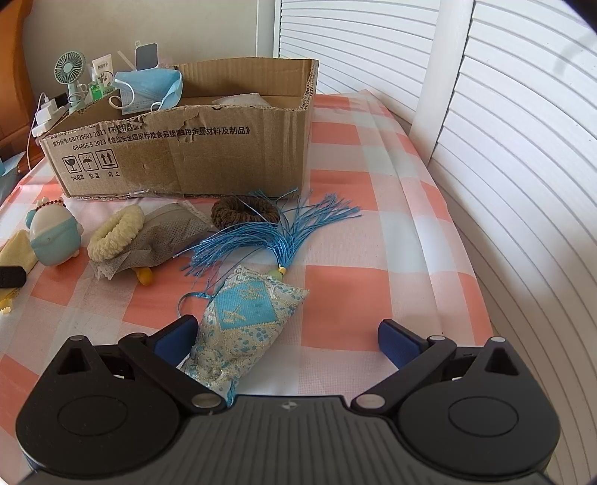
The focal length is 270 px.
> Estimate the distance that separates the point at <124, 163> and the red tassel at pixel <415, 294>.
This image doesn't seem to have a red tassel in it.
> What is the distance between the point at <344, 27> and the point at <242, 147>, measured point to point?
Approximately 500 millimeters
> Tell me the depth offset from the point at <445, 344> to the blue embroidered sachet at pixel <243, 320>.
Approximately 49 millimeters
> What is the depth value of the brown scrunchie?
Approximately 178 millimeters
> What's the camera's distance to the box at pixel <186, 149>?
Approximately 184 millimeters
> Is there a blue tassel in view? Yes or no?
Yes
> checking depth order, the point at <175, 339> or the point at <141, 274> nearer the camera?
The point at <175, 339>
